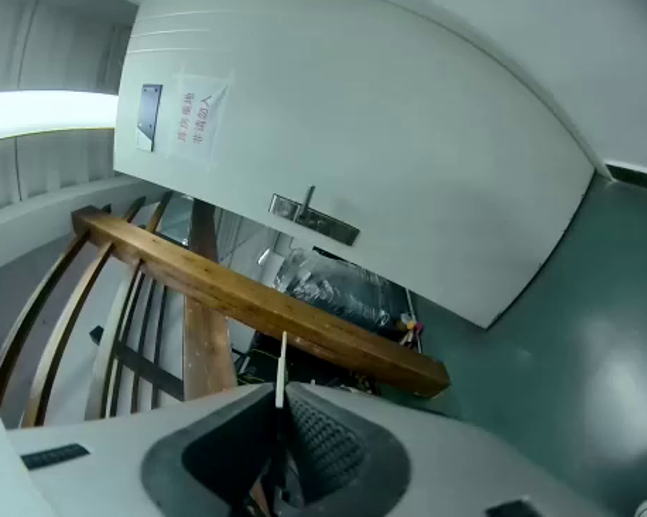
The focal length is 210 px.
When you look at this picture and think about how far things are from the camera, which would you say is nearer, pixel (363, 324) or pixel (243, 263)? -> Pixel (363, 324) is closer.
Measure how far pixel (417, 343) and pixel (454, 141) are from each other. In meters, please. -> Around 1.25 m, point to point.
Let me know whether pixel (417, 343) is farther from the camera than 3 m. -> no
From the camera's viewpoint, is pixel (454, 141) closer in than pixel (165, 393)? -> yes
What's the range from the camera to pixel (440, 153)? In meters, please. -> About 0.67 m.
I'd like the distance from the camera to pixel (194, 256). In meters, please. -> Around 0.95 m.
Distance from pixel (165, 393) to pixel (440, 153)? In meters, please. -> Best guess: 2.51 m.
